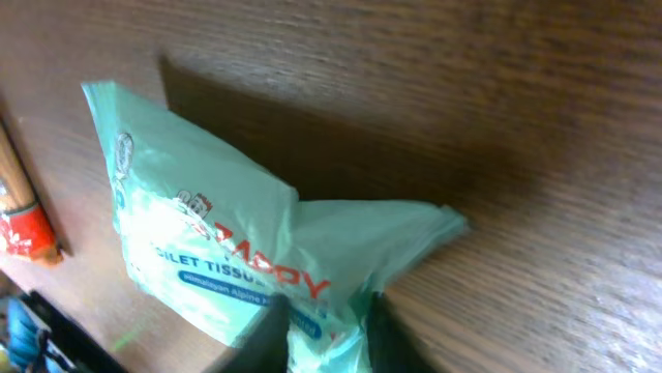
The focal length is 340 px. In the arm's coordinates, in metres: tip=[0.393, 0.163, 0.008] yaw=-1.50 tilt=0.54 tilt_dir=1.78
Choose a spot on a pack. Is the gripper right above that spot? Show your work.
Pack: pixel (326, 332)
Spot straight below the gripper: (327, 308)
Offset right in the image ~ 0.005 m
Offset up in the image ~ 0.003 m
Image right, in the arm's axes = (cos(yaw), sin(yaw)) = (cos(-1.50), sin(-1.50)) = (0.071, -0.997)
Image up, in the arm's axes = (-sin(yaw), cos(yaw)) = (0.997, 0.071)
Move = offset right * image right + offset up * image up = 0.005 * (0.071, -0.997) + 0.003 * (0.997, 0.071) = (0.003, -0.005) m
New position = tip + move = (0.393, 0.163) + (0.003, -0.005) = (0.396, 0.158) m
Distance to move = sqrt(0.003**2 + (-0.005)**2) = 0.006 m
Lined up (within 0.02 m)? 0.006 < 0.02, so yes
